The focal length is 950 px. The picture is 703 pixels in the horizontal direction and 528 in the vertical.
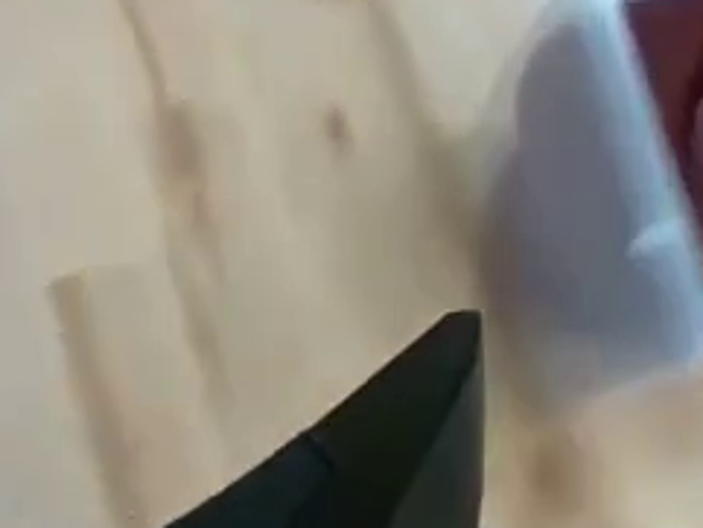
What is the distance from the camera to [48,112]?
1.292 ft

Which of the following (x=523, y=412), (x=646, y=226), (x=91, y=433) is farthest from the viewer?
(x=523, y=412)

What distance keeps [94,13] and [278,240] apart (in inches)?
4.81

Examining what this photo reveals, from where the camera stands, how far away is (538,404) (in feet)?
1.33

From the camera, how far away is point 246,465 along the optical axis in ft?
1.20

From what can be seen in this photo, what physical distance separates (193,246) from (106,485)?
0.09 meters

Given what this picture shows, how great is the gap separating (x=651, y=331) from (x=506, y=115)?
0.606 ft

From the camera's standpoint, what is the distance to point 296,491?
67 millimetres

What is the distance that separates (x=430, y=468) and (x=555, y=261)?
1.026ft

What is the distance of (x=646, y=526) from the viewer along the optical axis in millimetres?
400

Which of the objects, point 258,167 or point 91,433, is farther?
point 258,167

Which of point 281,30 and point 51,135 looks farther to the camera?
point 281,30

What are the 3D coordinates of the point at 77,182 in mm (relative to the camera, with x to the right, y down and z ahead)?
(-101, -32, 387)

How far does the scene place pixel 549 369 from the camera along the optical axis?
1.290 ft

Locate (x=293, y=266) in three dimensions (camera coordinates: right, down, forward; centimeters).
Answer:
(-2.1, 0.1, 39.9)

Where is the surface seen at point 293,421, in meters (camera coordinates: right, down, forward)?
(-0.020, 0.059, 0.376)

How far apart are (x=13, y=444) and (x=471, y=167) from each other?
218 millimetres

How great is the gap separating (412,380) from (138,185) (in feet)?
1.06

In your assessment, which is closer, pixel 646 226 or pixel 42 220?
pixel 646 226

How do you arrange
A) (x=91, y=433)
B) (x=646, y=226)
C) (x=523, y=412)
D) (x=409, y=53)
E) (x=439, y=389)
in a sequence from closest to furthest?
(x=439, y=389)
(x=646, y=226)
(x=91, y=433)
(x=523, y=412)
(x=409, y=53)

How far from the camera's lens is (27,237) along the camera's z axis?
37.3 cm

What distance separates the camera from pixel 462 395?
0.08m

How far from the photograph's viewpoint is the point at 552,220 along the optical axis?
371 millimetres
